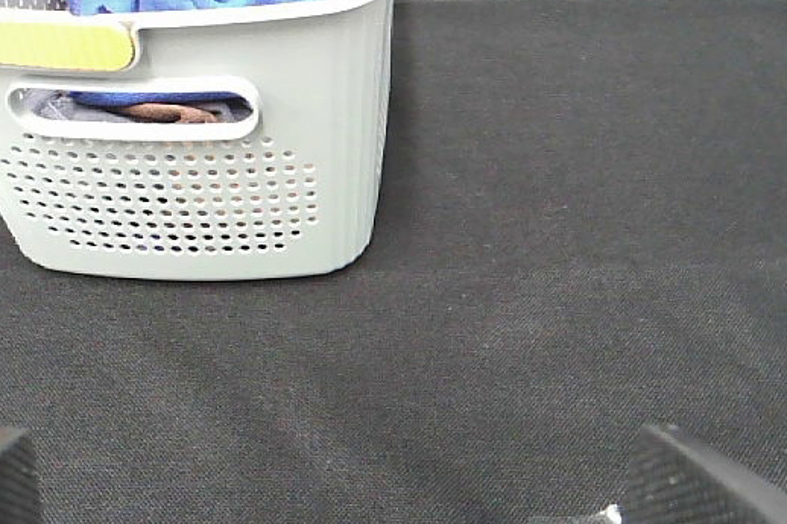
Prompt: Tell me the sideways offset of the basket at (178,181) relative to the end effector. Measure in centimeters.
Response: left 7.9 centimeters

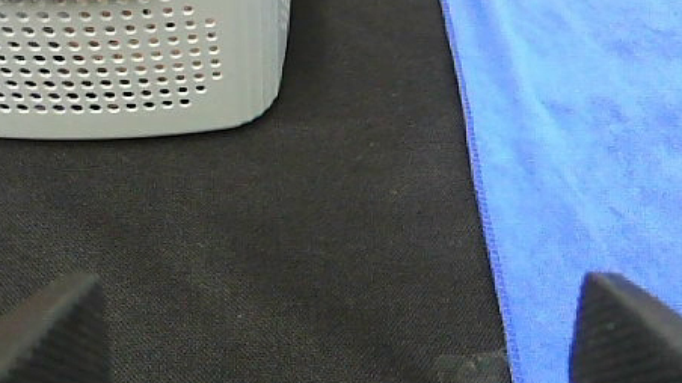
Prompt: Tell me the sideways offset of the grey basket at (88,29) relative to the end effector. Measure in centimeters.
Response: left 12.8 centimeters

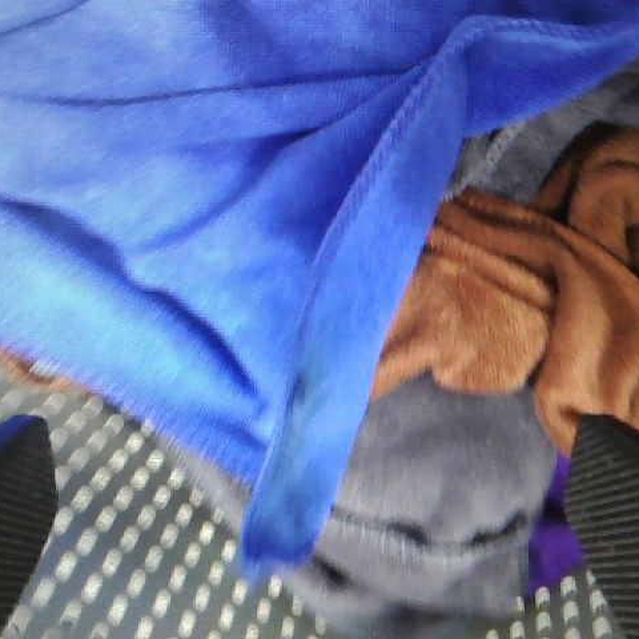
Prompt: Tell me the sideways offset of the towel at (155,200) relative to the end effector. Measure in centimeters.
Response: left 4.2 centimeters

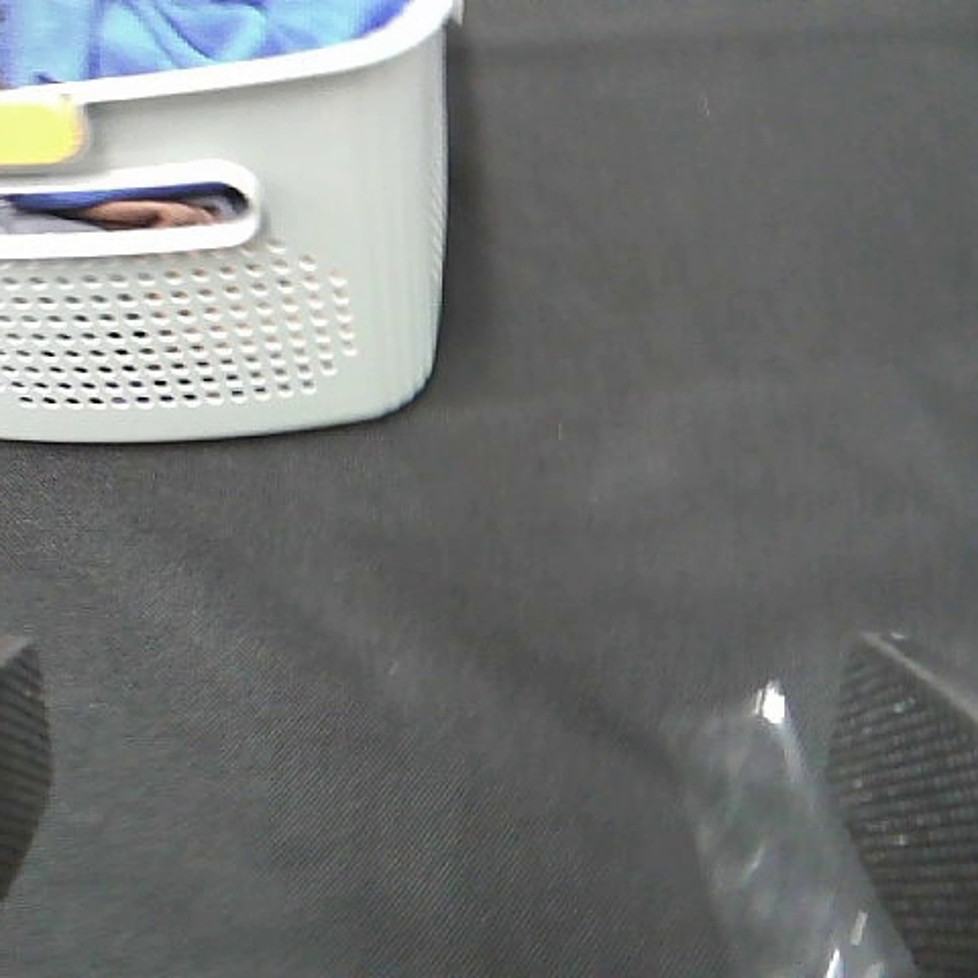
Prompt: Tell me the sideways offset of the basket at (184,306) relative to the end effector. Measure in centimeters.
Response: left 9.8 centimeters

